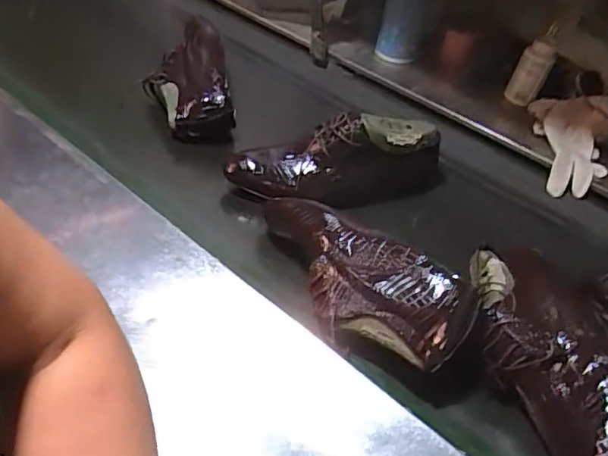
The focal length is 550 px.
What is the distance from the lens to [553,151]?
2.734ft

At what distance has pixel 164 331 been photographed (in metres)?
0.523

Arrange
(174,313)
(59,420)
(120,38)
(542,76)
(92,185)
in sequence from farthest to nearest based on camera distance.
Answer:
(120,38) > (542,76) > (92,185) > (174,313) > (59,420)

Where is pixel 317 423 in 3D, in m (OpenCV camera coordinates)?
(0.011, 0.167, 0.471)

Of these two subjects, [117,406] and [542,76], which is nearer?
[117,406]

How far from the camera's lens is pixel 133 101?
0.882 meters

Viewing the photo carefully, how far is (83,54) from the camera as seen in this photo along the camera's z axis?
101.5cm

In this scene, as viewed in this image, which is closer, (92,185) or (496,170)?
(92,185)

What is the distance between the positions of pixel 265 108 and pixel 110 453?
776 millimetres

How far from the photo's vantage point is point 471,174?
0.803 meters

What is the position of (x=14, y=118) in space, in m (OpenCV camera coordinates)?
(-0.373, -0.141, 0.712)

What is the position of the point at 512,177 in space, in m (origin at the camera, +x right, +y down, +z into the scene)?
(0.303, -0.073, 0.800)

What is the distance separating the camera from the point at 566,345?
1.632 feet

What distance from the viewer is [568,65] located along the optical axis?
2.846 feet

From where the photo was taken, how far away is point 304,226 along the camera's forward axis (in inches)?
24.48

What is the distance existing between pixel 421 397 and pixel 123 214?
371 mm

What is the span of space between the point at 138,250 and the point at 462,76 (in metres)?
0.619

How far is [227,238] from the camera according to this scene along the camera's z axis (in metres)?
0.704

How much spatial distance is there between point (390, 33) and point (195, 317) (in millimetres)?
656

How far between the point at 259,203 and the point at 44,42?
59.9cm

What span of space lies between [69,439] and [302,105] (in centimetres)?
76.4

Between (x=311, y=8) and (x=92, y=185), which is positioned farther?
(x=311, y=8)

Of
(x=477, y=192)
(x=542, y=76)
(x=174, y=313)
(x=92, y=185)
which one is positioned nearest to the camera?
(x=174, y=313)
